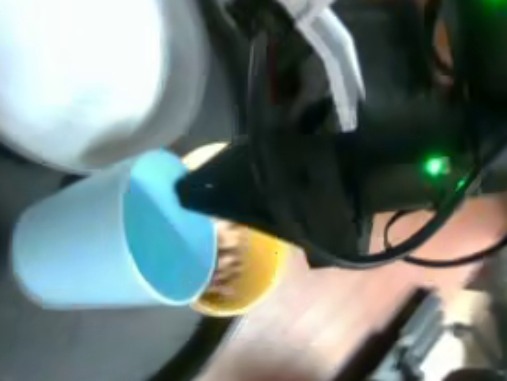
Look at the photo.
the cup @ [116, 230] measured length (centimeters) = 10.6
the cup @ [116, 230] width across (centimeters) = 7.0
